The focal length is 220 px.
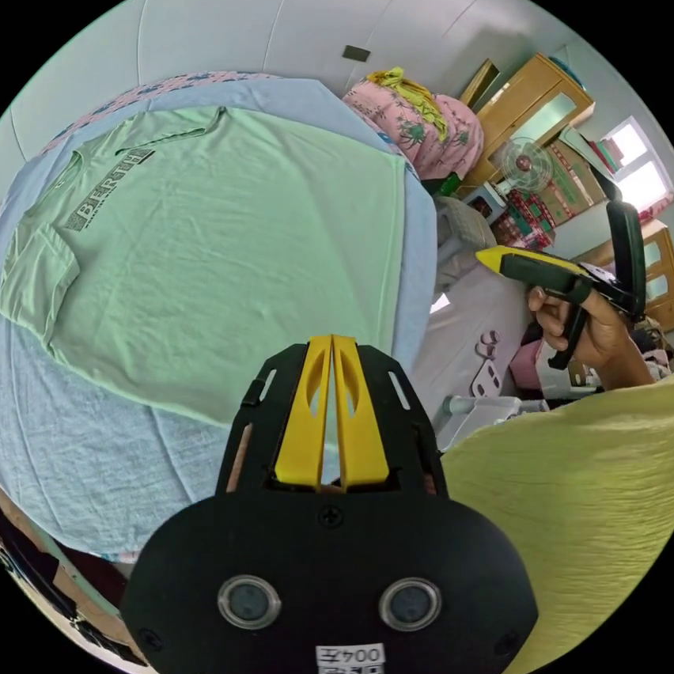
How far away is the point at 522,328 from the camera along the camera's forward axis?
231.2cm

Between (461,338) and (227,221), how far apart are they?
1.991 metres

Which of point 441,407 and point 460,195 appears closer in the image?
point 441,407

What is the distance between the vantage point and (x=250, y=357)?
261 millimetres

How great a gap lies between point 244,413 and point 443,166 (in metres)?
2.208

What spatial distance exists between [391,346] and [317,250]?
0.186m

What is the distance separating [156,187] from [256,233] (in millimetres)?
231

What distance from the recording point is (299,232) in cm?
32.8

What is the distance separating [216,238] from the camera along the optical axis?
0.924 feet

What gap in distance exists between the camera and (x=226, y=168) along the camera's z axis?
31.5 cm

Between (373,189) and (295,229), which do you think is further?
(373,189)

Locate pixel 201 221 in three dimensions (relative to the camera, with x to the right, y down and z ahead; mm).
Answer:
(-207, -181, 279)

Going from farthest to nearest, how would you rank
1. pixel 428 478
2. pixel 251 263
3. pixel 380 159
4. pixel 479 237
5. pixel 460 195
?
pixel 460 195
pixel 479 237
pixel 380 159
pixel 251 263
pixel 428 478

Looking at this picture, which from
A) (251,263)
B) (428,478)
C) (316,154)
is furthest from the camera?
(316,154)

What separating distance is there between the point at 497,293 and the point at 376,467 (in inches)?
115.52

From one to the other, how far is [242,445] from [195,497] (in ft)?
0.819

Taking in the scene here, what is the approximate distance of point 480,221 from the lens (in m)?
1.287

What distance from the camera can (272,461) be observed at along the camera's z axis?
0.061m

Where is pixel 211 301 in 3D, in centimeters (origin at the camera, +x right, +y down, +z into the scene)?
(-16.3, -4.8, 26.1)

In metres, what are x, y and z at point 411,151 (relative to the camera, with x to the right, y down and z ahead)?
(0.462, -1.124, 1.040)

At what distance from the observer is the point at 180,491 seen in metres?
0.191

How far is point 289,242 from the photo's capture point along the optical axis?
31.8cm

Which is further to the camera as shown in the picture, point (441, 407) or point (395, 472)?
point (441, 407)
